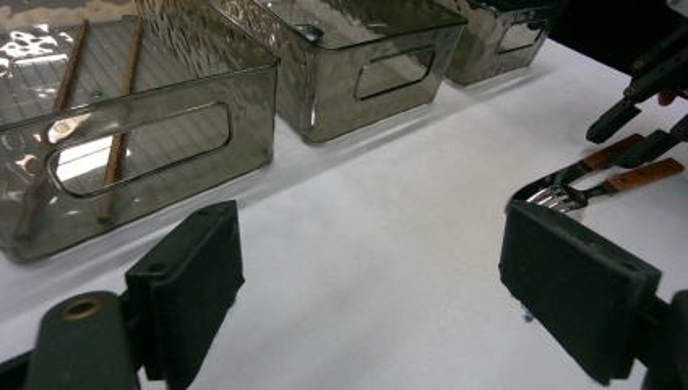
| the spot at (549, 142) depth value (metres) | 0.326 |
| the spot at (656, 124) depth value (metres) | 0.379 |
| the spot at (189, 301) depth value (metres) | 0.068 |
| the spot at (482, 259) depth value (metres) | 0.218 |
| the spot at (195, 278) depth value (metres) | 0.070 |
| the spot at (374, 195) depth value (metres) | 0.240 |
